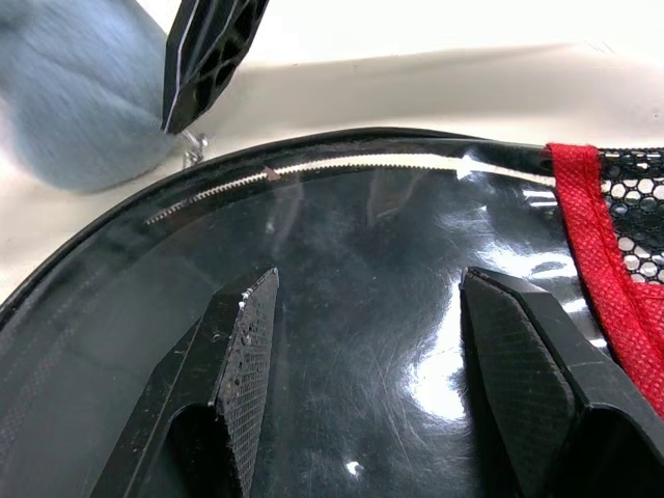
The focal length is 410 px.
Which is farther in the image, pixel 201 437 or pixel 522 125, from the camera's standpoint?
pixel 522 125

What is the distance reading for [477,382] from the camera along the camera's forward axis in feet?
0.301

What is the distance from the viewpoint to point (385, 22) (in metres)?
0.225

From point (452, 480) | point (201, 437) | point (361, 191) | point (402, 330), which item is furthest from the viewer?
point (361, 191)

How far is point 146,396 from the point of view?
61 mm

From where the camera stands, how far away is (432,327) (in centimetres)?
10.1

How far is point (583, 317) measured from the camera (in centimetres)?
9.4

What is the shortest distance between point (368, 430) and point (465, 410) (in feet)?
0.070

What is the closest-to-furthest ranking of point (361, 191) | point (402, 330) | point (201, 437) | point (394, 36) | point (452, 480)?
point (201, 437) → point (452, 480) → point (402, 330) → point (361, 191) → point (394, 36)

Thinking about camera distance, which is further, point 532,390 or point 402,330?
point 402,330

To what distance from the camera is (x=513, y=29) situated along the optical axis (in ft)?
0.678

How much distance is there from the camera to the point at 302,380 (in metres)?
0.097

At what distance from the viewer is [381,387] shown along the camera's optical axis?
3.71 inches

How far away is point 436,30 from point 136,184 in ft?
0.554

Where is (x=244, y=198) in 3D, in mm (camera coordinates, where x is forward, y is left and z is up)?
(135, 28, 17)

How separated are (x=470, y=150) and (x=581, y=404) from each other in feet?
0.293

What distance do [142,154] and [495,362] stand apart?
0.441 feet

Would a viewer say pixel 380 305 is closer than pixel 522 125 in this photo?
Yes

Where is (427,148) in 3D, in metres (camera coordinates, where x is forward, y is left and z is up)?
(0.131, -0.032, 0.033)

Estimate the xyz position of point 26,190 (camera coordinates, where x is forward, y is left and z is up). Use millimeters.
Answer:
(154, 115, 23)

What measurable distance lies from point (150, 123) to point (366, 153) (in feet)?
0.250

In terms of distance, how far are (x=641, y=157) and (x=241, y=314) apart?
0.369 feet

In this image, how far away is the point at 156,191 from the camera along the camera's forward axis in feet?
0.446
